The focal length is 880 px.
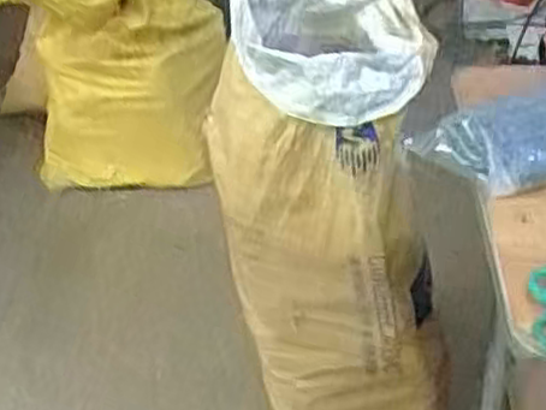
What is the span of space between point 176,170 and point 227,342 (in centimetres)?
37.2

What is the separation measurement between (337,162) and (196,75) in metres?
0.67

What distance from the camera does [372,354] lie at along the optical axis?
1.13 metres

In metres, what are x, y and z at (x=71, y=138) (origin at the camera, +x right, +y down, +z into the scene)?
(-0.401, -0.134, 1.809)

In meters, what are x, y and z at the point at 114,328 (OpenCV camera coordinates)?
(-0.281, 0.221, 1.630)

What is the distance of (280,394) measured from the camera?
4.008 feet

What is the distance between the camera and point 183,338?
152.5cm

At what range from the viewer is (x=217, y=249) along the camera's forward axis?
160.5 centimetres

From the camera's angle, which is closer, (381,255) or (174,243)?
(381,255)

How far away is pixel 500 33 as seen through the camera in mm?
2089

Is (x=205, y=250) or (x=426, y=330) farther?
(x=205, y=250)

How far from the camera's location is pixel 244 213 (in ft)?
3.52

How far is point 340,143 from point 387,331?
283 mm

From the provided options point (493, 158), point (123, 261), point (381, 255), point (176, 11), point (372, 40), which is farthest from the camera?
point (123, 261)

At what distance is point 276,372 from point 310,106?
1.405ft

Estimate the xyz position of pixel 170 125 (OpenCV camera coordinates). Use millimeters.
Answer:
(-188, -147, 1640)

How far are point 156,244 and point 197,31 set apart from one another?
1.380ft

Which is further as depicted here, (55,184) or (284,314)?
(55,184)

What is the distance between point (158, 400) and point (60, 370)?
0.756ft

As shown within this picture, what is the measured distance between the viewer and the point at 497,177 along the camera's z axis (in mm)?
751

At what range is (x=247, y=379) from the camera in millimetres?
1408

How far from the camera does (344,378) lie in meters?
1.17

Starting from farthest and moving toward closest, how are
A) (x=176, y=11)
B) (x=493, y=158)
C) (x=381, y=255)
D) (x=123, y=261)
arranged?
(x=123, y=261) → (x=176, y=11) → (x=381, y=255) → (x=493, y=158)
